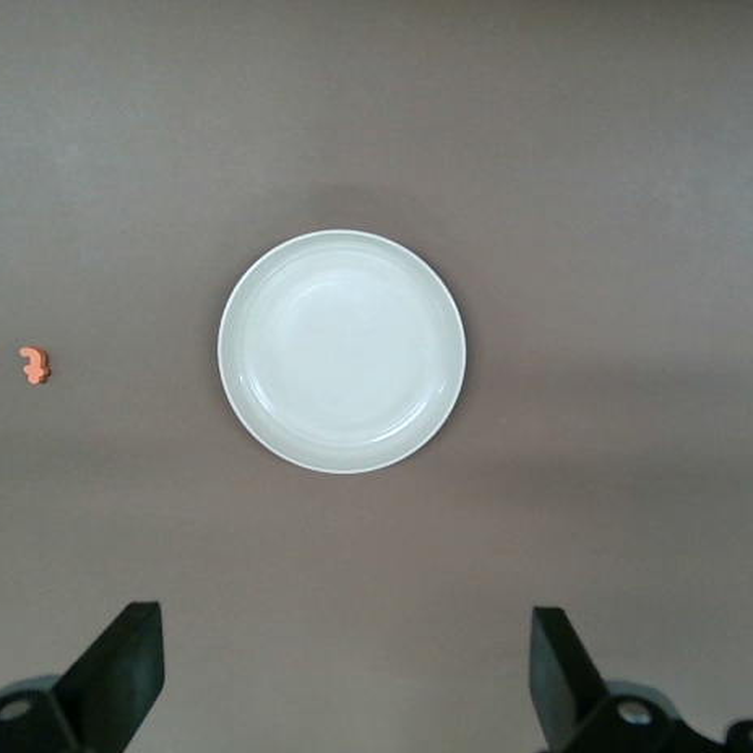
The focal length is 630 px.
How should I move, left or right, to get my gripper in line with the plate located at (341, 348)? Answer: left
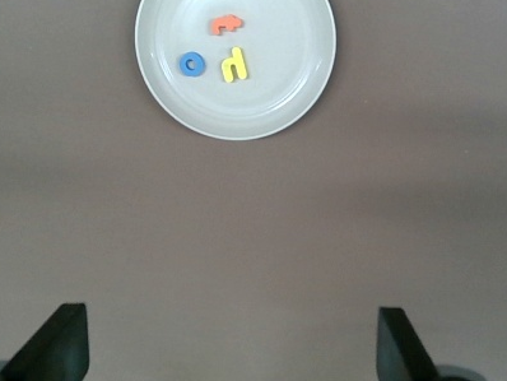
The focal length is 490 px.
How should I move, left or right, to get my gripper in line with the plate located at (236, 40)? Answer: left
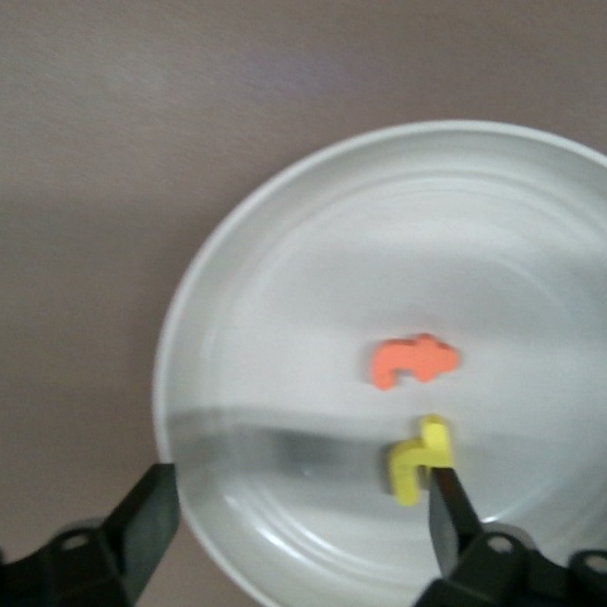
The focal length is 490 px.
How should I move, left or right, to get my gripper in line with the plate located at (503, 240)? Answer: right
